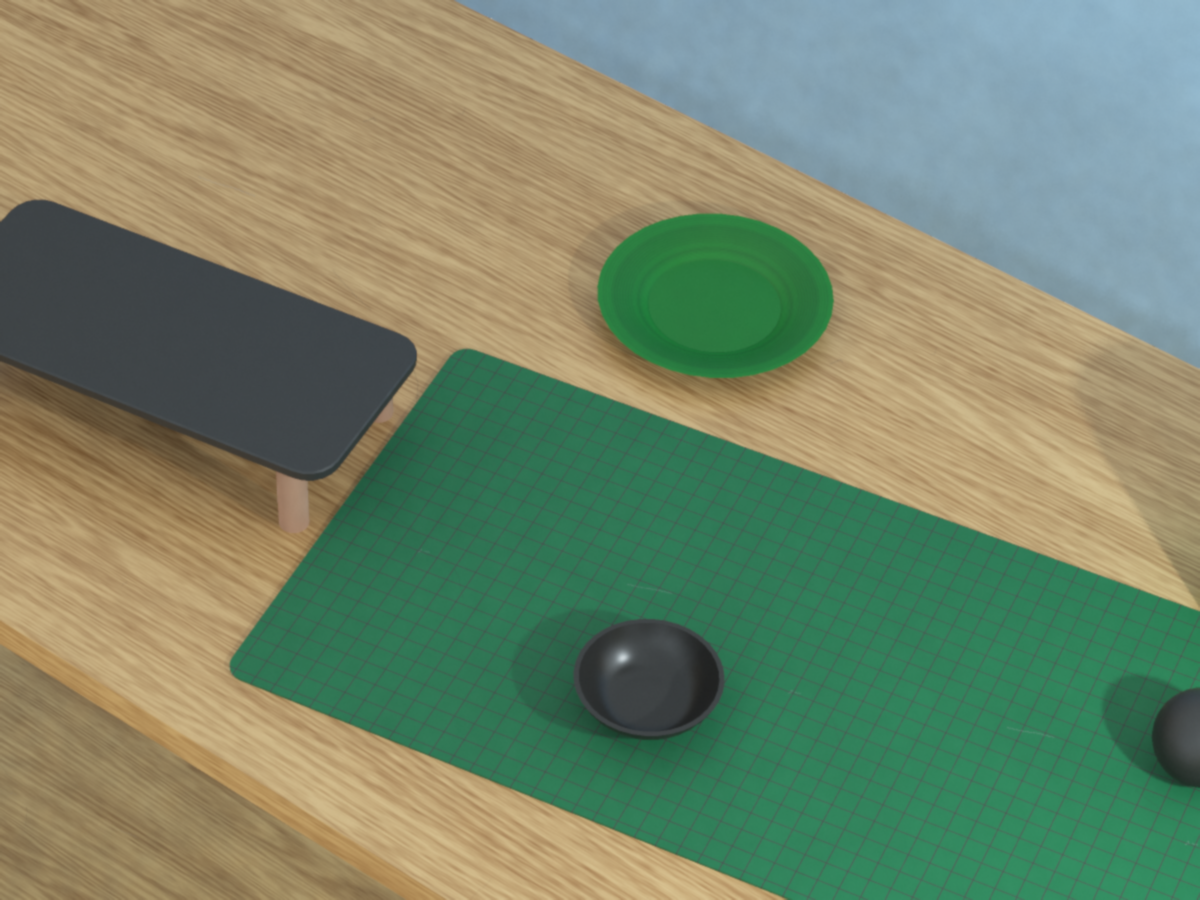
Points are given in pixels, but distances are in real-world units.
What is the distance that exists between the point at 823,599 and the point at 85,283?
1.632 ft

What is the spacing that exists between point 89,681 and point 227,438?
0.165m

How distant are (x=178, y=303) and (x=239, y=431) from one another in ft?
0.384

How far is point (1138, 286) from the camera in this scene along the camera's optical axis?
8.355 feet

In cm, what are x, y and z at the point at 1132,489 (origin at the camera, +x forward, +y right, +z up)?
(206.8, 32.8, -2.4)

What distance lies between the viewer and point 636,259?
2180mm

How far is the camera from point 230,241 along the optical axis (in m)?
2.198

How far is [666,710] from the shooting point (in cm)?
193.1

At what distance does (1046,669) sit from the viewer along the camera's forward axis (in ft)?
6.447

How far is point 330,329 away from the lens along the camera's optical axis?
2055mm

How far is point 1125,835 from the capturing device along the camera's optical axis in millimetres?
1883

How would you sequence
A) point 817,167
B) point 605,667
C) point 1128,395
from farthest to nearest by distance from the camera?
point 817,167
point 1128,395
point 605,667

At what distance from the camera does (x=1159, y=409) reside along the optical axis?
2116mm

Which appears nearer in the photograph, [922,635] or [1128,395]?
[922,635]

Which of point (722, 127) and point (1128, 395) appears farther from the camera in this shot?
point (722, 127)

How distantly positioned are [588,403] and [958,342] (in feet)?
0.806

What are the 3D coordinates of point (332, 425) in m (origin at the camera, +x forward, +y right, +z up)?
(2.000, -0.160, 0.015)
